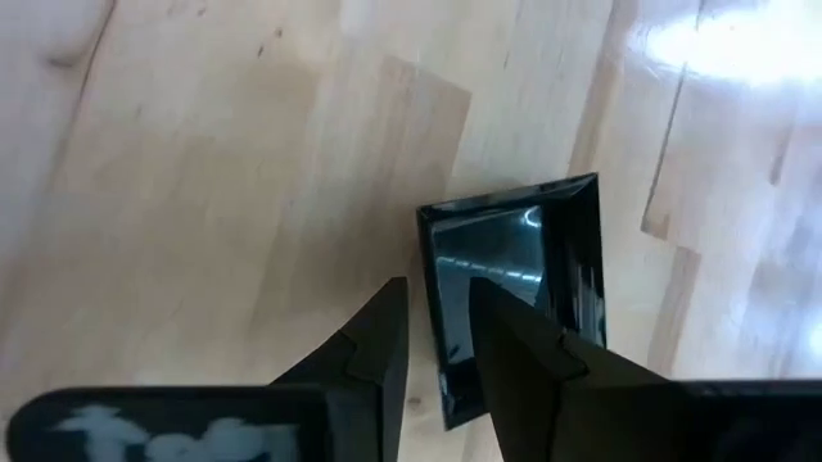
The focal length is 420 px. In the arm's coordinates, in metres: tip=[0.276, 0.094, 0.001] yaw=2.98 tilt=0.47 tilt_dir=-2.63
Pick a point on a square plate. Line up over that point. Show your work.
Square plate: at (515, 257)
Going straight down, the gripper lands at: (443, 295)
Error right in the image: about 0.030 m
Error up in the image: about 0.008 m
Image right, in the arm's axes = (cos(yaw), sin(yaw)) = (cos(2.98), sin(2.98)) = (-0.987, 0.161)
Image up, in the arm's axes = (-sin(yaw), cos(yaw)) = (-0.161, -0.987)
Move = error right * image right + error up * image up = 0.030 * (-0.987, 0.161) + 0.008 * (-0.161, -0.987) = (-0.031, -0.003) m
Target = tip + move = (0.276, 0.094) + (-0.031, -0.003) = (0.245, 0.091) m
Distance to move = sqrt((-0.031)^2 + (-0.003)^2) = 0.031 m
Lined up before moving (within 0.02 m)? 0.031 >= 0.02, so no
